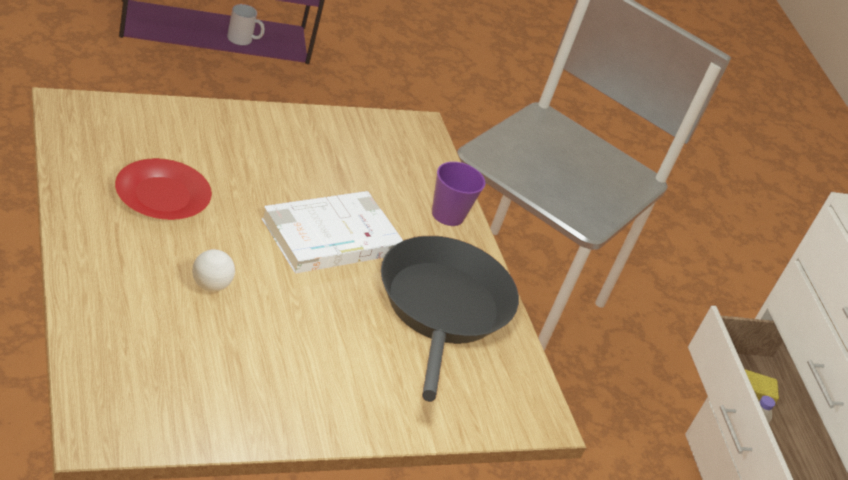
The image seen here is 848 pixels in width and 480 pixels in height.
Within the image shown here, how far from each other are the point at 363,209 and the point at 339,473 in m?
0.87

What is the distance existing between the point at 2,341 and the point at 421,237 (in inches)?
48.13

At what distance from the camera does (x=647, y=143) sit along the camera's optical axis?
423.1 cm

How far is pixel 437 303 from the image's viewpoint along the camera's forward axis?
2.08 meters

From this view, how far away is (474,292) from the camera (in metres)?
2.12

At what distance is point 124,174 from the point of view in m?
2.10

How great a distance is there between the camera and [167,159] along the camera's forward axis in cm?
215.8

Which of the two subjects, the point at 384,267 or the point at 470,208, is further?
the point at 470,208

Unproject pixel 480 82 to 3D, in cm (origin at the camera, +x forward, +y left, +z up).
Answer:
(424.7, -19.4, 54.1)

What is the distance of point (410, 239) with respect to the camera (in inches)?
83.54

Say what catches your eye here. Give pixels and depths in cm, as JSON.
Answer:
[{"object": "ball", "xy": [213, 270], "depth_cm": 192.0}, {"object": "book", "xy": [330, 231], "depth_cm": 210.7}]

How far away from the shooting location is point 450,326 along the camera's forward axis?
204.3 cm

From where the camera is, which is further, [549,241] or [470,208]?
[549,241]

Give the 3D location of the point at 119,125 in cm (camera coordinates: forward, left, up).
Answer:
(222.1, 54.7, 20.6)

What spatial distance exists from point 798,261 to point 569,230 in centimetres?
53.1

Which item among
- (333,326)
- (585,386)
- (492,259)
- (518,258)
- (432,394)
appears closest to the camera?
(432,394)

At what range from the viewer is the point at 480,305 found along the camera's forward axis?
6.898 ft

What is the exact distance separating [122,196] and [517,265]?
66.28 inches
